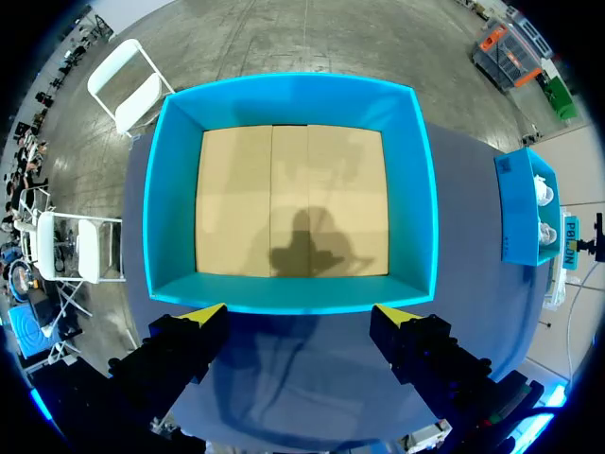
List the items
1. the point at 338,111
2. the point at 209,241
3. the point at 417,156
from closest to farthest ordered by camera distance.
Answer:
the point at 417,156
the point at 338,111
the point at 209,241

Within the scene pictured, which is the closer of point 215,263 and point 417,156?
point 417,156

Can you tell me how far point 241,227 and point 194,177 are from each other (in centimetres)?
13.4

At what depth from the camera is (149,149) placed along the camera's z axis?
0.343 m

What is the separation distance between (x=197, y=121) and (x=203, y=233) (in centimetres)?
21.1

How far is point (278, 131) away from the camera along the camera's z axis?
33.6 centimetres

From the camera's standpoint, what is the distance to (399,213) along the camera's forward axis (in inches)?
11.65

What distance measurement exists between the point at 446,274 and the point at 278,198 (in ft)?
1.273

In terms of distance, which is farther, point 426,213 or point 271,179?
point 271,179

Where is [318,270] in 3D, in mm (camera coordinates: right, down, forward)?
(30, 67, 337)

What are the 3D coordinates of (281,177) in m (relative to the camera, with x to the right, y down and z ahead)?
(-0.034, -0.094, 0.337)

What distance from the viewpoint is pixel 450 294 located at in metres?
0.346

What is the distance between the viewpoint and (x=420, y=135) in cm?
20.8

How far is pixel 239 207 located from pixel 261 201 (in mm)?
40

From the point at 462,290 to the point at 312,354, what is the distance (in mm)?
378

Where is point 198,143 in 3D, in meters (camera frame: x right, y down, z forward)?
(-0.196, -0.169, 0.320)

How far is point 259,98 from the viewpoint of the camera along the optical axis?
251mm

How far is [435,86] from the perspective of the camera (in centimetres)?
112.7

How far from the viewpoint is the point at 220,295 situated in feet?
0.751

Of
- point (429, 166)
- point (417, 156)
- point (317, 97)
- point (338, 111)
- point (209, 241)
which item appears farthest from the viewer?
point (209, 241)

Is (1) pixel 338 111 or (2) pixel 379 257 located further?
(2) pixel 379 257

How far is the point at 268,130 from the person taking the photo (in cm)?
33.5

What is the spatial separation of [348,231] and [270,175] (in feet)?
0.543
